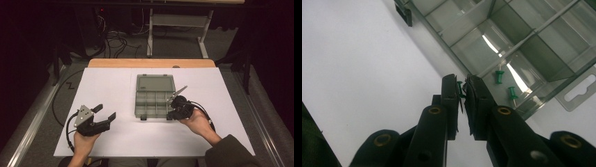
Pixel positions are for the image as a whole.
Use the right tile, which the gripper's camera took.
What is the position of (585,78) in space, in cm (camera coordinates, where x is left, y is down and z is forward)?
(-11.0, -0.4, 12.0)

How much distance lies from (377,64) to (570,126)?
0.707ft

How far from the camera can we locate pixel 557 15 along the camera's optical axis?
13.9 centimetres

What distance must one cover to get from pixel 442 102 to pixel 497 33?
0.413 feet

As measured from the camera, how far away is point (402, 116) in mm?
163

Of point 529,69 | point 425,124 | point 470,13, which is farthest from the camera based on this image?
point 529,69

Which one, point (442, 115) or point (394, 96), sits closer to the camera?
point (442, 115)

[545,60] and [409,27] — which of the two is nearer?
[545,60]

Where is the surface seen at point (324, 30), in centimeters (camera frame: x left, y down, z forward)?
(15.2, -6.5, 18.3)

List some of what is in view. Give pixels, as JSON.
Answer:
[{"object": "green push pin", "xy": [460, 89]}]

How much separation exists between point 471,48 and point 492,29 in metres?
0.03

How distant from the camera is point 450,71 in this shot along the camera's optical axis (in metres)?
0.17

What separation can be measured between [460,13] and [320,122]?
0.661ft

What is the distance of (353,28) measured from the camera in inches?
7.10

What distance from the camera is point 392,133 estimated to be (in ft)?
0.20

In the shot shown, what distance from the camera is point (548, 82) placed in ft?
0.50

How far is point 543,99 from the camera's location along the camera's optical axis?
0.12m

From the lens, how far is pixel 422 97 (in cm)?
16.4
